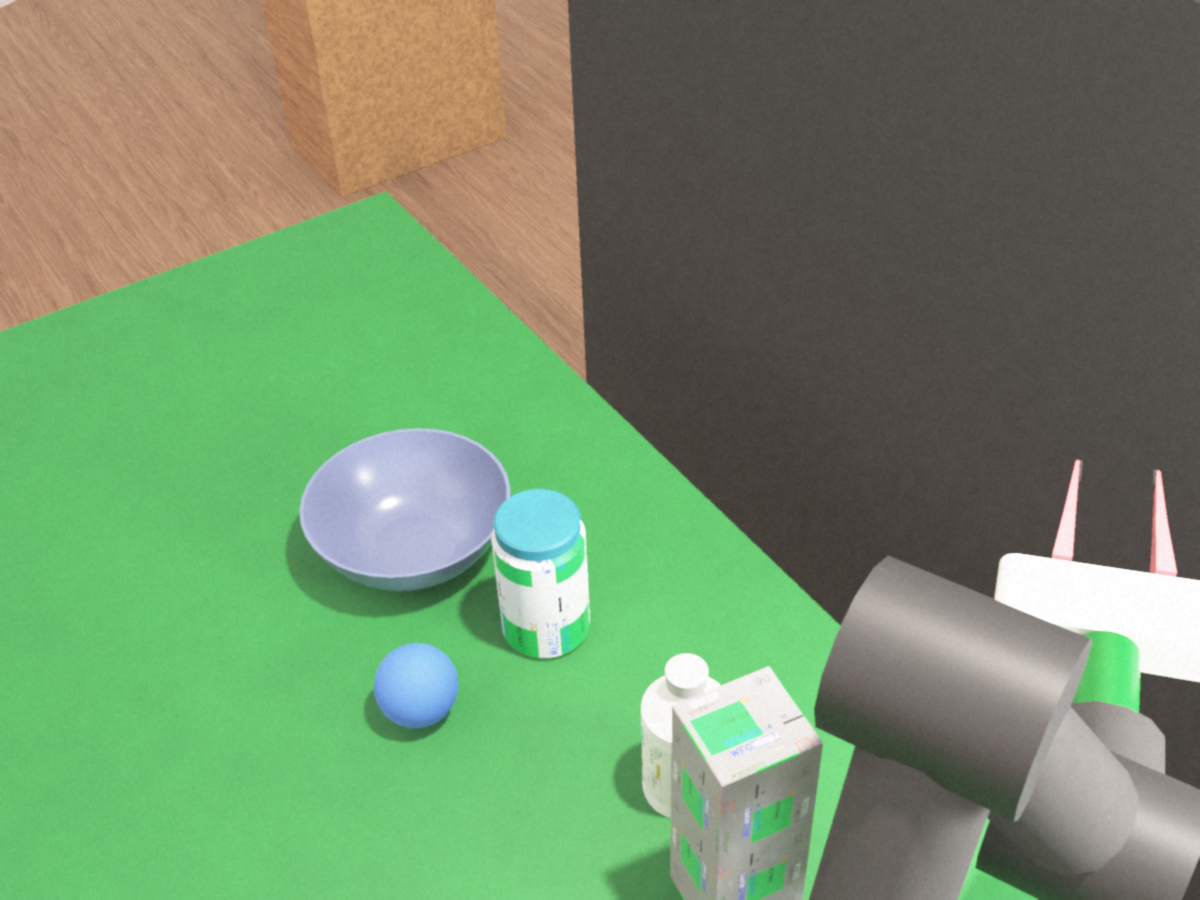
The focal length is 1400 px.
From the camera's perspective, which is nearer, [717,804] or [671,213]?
[717,804]

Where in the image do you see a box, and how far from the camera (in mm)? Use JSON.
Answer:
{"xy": [742, 792], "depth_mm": 855}

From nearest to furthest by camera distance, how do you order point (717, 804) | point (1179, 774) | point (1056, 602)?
point (717, 804)
point (1056, 602)
point (1179, 774)

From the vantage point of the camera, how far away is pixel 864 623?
70.1 cm

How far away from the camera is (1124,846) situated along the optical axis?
78.8 cm

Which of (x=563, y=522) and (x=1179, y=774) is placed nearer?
(x=563, y=522)

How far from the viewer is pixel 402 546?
50.10 inches

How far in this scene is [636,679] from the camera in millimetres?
1159

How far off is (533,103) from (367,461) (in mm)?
2484

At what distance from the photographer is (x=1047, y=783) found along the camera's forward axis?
73.2 centimetres

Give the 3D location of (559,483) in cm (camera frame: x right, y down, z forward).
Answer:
(-3.9, 3.2, 133.2)

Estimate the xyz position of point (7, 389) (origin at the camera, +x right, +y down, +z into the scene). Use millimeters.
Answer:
(-619, -63, 1461)

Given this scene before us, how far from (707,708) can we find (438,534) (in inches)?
18.23

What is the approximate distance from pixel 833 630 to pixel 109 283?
7.692ft

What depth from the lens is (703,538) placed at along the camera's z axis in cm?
127.4

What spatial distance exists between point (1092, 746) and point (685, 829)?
297 mm

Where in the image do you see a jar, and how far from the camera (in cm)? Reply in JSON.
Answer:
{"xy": [541, 573], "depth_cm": 109.9}

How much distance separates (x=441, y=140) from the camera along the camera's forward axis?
3.376 meters

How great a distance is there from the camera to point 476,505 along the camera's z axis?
1285 mm
